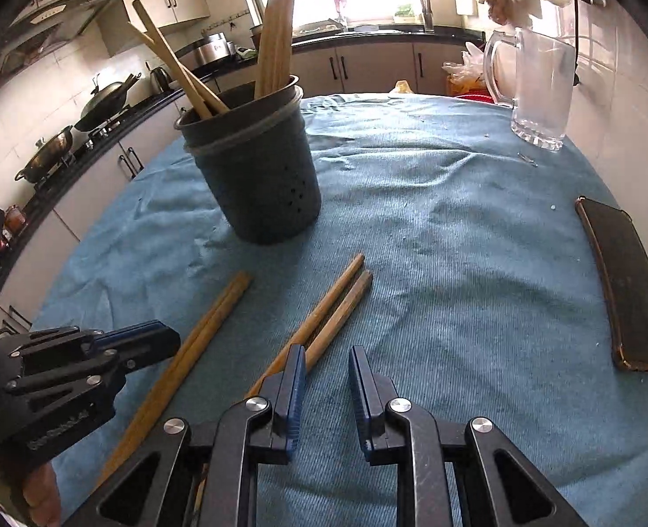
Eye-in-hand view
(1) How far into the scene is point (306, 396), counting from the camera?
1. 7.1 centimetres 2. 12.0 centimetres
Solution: 2. 12.0 centimetres
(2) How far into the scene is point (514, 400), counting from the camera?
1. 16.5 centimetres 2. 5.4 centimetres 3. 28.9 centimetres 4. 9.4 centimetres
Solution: 4. 9.4 centimetres
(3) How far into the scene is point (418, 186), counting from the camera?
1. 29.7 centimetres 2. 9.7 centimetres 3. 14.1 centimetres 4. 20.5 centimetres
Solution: 4. 20.5 centimetres
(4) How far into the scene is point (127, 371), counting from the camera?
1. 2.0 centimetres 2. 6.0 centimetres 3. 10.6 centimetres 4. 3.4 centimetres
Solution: 3. 10.6 centimetres
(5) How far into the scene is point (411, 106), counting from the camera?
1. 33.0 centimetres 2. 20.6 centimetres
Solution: 1. 33.0 centimetres
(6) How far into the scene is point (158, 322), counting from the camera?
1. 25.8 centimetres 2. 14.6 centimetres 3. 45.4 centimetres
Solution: 2. 14.6 centimetres
